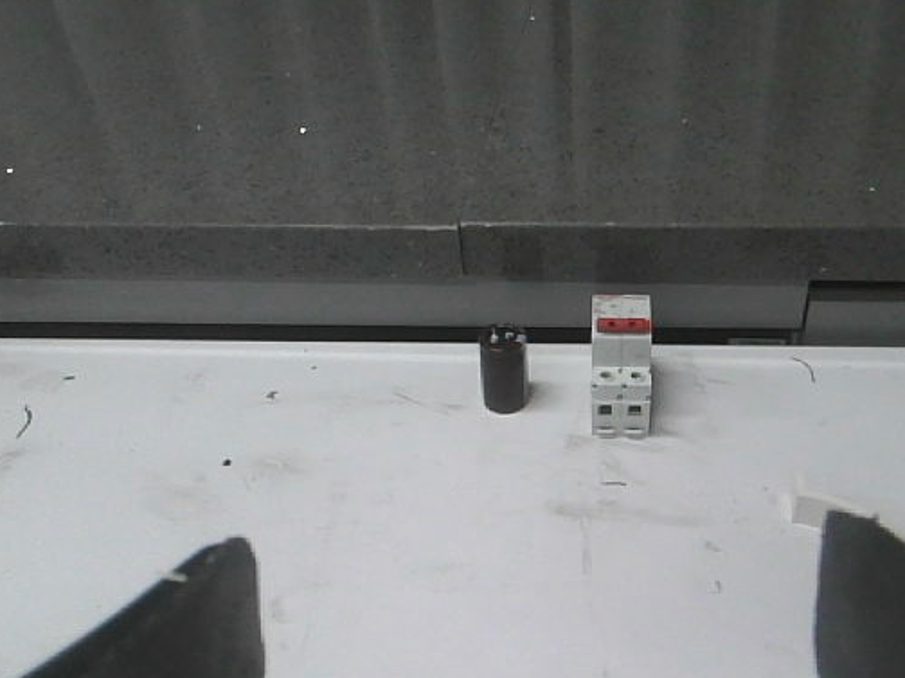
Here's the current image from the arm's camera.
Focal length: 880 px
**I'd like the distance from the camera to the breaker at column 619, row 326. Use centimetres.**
52.1 centimetres, roughly.

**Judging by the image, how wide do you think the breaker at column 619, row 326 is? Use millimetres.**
35 millimetres or so.

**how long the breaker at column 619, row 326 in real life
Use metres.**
It's 0.085 metres long.

